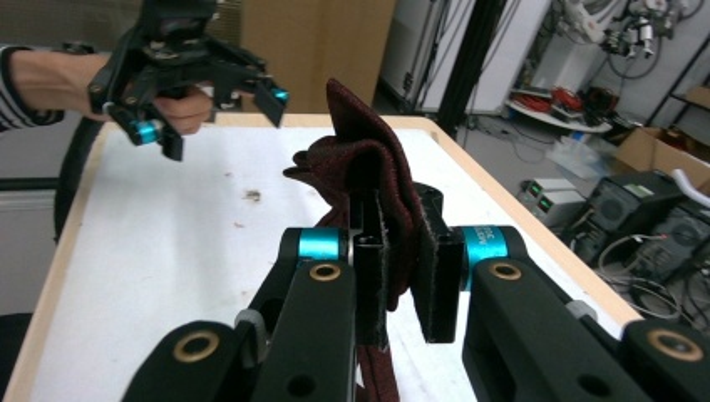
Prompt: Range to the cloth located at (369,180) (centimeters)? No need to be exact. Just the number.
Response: 13

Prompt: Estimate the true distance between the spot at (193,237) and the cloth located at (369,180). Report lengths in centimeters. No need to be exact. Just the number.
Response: 30

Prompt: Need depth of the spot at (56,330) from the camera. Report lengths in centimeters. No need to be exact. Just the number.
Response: 27

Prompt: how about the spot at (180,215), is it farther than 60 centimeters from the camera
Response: No.

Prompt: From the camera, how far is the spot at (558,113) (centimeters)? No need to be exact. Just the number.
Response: 270

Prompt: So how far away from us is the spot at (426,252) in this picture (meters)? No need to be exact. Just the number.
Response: 0.09

